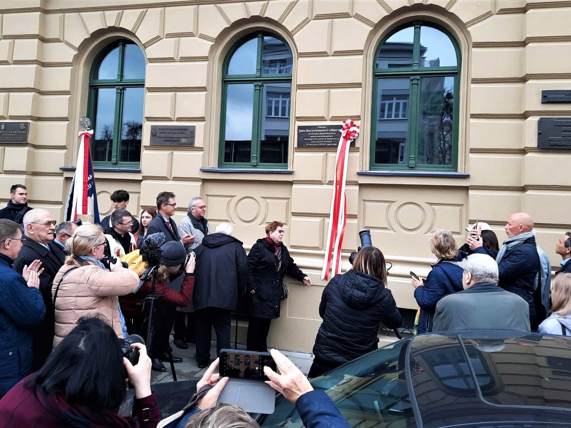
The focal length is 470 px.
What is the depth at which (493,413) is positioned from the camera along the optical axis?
1556mm

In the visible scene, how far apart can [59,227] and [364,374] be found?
3.49 m

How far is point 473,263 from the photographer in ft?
12.0

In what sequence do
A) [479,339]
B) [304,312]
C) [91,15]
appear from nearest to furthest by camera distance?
[479,339] → [304,312] → [91,15]

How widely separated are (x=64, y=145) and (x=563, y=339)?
25.8 ft

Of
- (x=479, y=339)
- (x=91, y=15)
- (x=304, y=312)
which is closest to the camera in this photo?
(x=479, y=339)

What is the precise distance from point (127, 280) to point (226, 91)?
16.3 feet

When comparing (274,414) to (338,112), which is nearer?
(274,414)

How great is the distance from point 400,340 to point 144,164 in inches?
232

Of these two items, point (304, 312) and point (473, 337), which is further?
point (304, 312)

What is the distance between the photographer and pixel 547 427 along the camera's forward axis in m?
1.46

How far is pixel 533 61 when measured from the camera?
20.3ft

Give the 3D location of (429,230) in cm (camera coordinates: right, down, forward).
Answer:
(201, 23, 663)

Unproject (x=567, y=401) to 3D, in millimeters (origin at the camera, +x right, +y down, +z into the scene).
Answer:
(959, 637, 1621)

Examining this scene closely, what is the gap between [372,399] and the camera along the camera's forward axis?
85.1 inches

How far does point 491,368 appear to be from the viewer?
1927mm

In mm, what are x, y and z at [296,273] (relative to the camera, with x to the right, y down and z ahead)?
(155, 831, 6619)

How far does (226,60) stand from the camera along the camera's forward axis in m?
7.77

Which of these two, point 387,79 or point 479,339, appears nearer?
point 479,339

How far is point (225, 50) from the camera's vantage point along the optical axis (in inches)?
301

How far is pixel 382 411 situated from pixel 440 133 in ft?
18.5

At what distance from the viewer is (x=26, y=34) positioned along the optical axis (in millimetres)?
8129

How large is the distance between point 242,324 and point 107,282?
3868 mm
